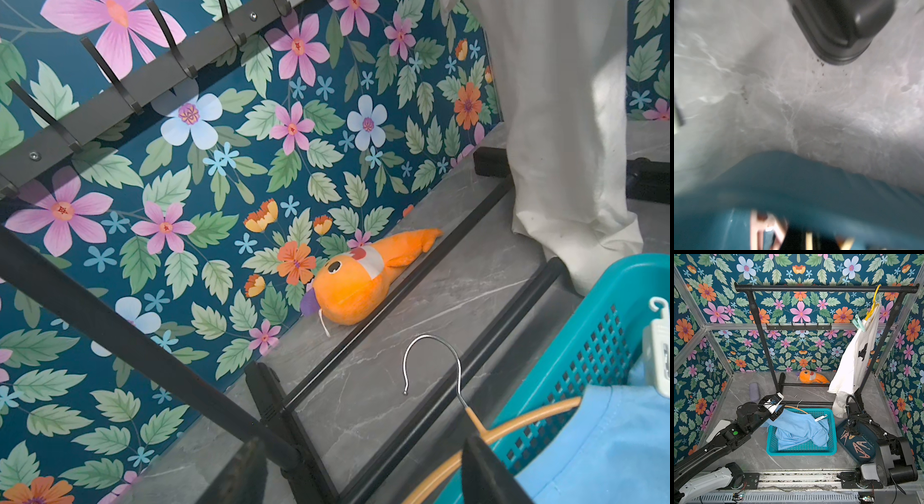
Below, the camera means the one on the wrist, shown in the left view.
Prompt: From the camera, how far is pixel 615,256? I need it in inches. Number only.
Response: 14.3

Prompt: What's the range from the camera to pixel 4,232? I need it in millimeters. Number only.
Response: 213

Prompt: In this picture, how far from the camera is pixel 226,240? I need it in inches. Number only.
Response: 21.6

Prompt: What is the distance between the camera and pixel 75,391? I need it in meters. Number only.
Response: 0.501

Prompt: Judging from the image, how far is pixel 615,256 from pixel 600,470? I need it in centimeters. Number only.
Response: 25.7

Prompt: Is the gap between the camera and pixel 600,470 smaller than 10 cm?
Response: no

